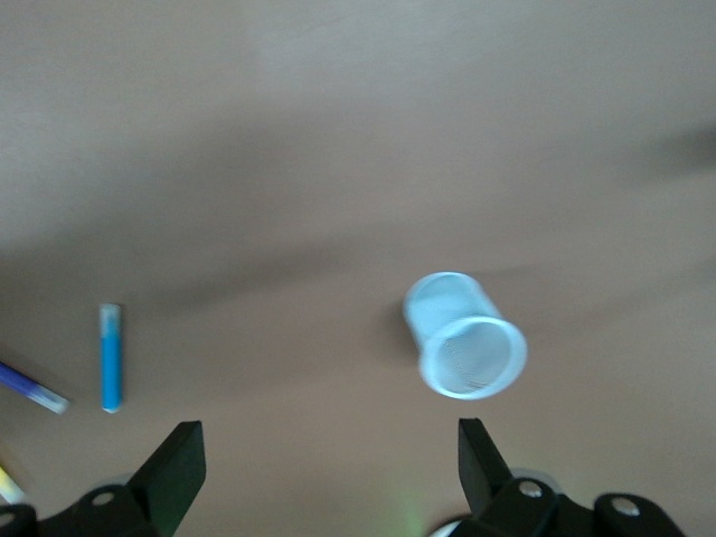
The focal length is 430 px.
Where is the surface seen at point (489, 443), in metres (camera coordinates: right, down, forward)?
(0.039, 0.052, 0.129)

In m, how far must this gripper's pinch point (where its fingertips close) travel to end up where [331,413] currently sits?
0.377

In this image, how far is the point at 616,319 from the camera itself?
0.500m

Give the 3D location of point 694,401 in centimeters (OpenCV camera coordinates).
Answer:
(43.9, 17.2, 56.5)

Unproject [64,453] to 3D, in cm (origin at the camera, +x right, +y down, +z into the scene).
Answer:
(-35.7, 22.1, 51.6)

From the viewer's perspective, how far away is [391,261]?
1.462 ft

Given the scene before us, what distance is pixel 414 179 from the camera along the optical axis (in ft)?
1.352

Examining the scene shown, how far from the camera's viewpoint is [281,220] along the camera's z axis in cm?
41.9

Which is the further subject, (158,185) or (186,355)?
(186,355)

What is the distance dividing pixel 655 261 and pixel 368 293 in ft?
1.039

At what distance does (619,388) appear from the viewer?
0.546 meters

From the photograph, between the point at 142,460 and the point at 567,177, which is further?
the point at 142,460

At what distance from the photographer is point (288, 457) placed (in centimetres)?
54.7

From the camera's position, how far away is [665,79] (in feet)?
1.286

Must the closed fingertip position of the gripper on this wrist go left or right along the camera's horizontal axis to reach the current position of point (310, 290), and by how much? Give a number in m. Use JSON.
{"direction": "left", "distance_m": 0.041}

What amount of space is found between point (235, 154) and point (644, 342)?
511mm

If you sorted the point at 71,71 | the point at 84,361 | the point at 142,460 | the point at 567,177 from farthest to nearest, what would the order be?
1. the point at 142,460
2. the point at 84,361
3. the point at 567,177
4. the point at 71,71

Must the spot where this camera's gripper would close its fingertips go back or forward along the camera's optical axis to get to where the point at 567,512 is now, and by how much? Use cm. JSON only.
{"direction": "back", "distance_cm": 6.3}

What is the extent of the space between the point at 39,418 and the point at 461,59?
1.931ft

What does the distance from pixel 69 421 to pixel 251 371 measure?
222 millimetres

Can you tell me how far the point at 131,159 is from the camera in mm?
384

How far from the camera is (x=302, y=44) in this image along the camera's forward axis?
35.7 cm

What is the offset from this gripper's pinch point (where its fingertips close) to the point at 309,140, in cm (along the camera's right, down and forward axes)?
(-3.5, -17.7, 22.5)

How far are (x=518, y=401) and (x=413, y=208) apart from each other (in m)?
0.292

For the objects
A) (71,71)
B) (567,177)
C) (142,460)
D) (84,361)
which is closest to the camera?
(71,71)

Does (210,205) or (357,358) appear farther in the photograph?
(357,358)

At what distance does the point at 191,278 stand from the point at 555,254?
37.8 centimetres
